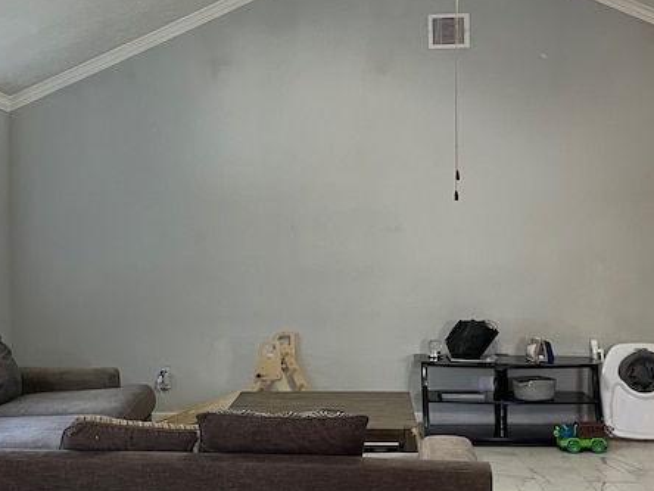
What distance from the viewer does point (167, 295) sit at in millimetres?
5771

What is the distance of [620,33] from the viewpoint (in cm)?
564

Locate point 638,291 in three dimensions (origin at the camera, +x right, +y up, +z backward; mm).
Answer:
(2198, -323, -5662)

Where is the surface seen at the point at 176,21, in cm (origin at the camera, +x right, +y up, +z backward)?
(-107, 159, -564)

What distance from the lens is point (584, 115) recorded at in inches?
223

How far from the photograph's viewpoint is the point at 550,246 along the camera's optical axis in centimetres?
568

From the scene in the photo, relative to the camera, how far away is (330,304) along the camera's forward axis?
5.74 metres

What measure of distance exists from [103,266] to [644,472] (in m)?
3.85

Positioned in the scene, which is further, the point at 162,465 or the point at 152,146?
the point at 152,146

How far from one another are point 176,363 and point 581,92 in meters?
3.48

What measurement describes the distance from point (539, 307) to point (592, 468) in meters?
1.22

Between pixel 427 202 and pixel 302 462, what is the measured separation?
3.35m

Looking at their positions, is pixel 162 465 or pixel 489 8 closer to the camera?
pixel 162 465

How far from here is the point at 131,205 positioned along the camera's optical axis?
5.76 meters

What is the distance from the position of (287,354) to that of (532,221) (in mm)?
1978

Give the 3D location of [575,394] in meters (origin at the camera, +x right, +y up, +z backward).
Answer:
(1.73, -1.04, -5.59)

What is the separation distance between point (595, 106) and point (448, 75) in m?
1.06

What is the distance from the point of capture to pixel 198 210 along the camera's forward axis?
576 cm

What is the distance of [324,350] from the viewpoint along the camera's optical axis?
18.8 feet

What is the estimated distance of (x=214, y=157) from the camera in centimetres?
575
